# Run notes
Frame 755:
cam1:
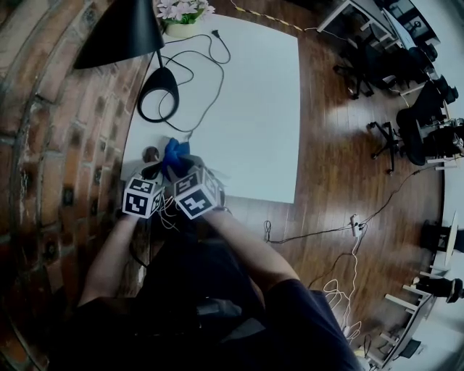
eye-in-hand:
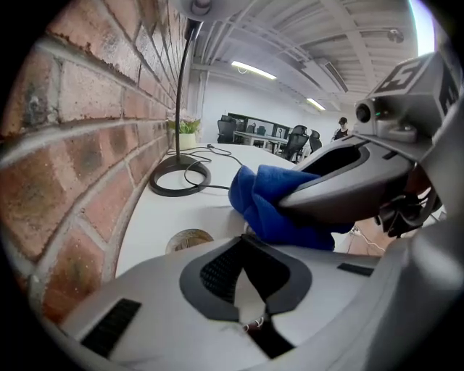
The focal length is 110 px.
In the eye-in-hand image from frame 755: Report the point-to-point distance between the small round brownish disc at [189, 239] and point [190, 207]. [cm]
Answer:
6.0
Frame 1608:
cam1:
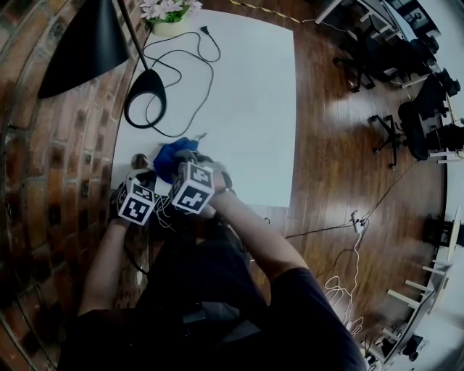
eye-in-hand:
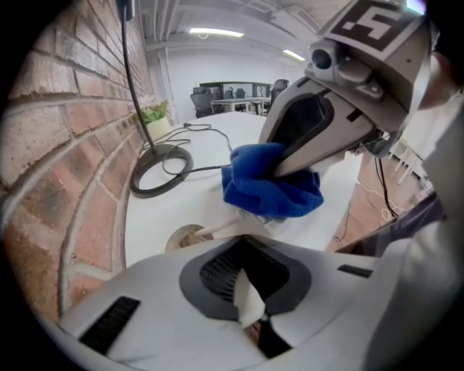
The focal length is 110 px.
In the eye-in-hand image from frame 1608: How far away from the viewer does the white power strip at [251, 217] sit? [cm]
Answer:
12.8
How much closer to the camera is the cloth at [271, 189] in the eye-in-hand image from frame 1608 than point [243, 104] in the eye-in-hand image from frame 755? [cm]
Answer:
322.1
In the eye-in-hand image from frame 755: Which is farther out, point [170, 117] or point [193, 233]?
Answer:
point [170, 117]
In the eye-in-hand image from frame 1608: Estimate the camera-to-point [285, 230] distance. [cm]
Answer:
11.3
